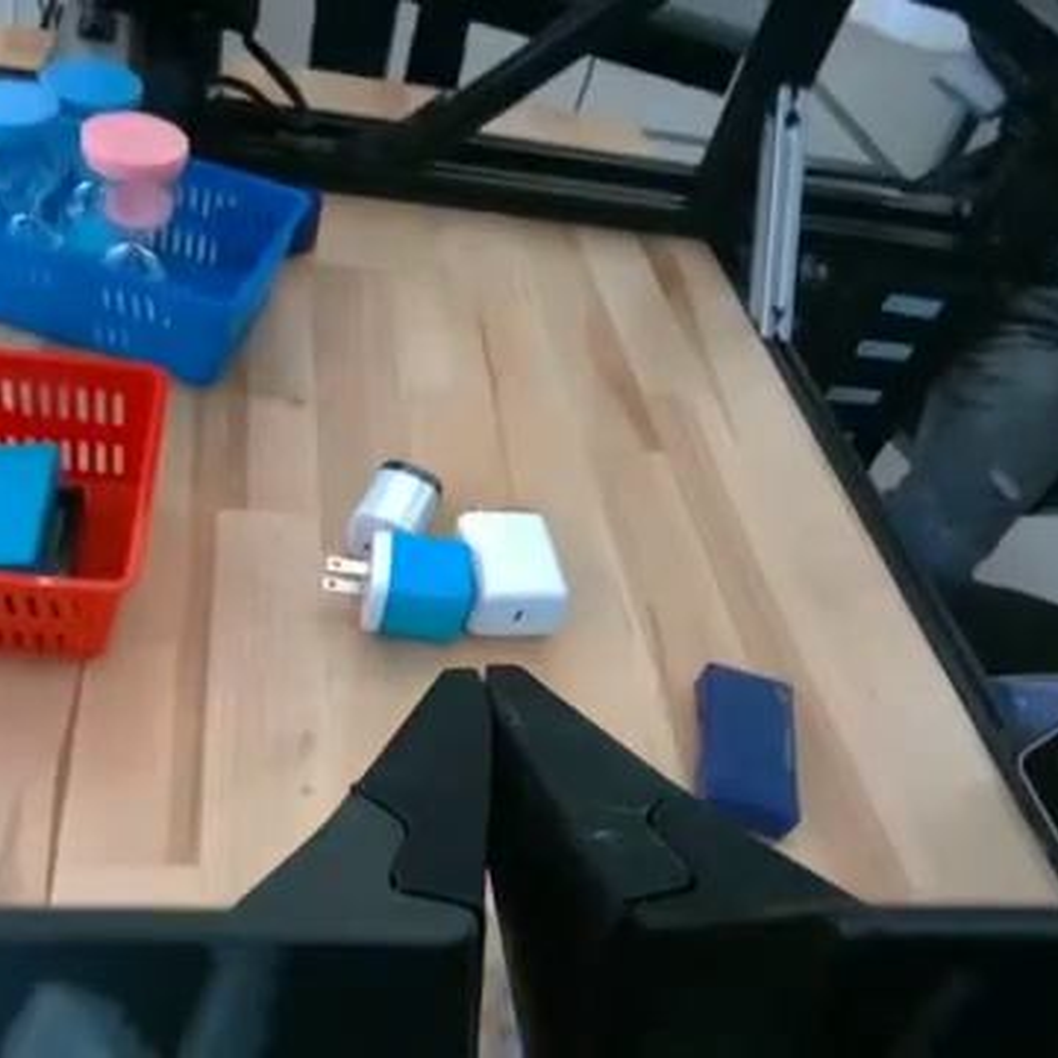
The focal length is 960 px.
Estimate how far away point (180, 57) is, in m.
0.53
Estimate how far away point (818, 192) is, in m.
0.68
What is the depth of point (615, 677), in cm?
37.7
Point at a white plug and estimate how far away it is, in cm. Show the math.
Position in the image: (521, 601)
Edge pixels: (506, 511), (520, 637)
Size in the image = √((520 − 506)² + (637 − 511)²) = 127 px
Physical size ≈ 5.1 cm
Distance = focal length × physical size ÷ size in the image = 960 × 5.1 ÷ 127 = 38.6 cm
